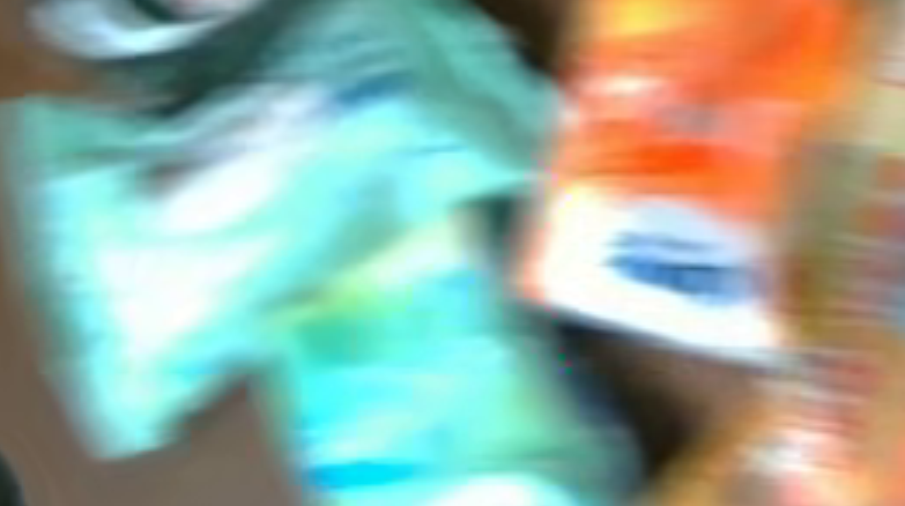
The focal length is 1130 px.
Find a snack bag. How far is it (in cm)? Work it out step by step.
Pixel: (705, 57)
Endpoints: (563, 121), (793, 174)
Size in pixels = √((793 - 563)² + (174 - 121)²) = 236 px
Actual size ≈ 4.4 cm
Distance from the camera = focal length × actual size / size in pixels = 1130 × 4.4 / 236 = 21.1 cm
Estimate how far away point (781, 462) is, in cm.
19.5
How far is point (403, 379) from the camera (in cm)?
21.0
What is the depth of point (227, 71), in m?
0.235
